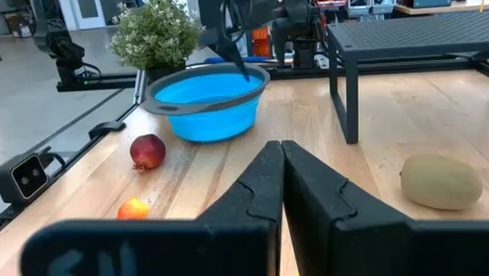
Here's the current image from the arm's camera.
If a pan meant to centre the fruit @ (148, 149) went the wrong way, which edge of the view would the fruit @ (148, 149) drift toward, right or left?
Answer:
Left.
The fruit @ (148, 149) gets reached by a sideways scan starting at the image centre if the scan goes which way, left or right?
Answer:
Left.
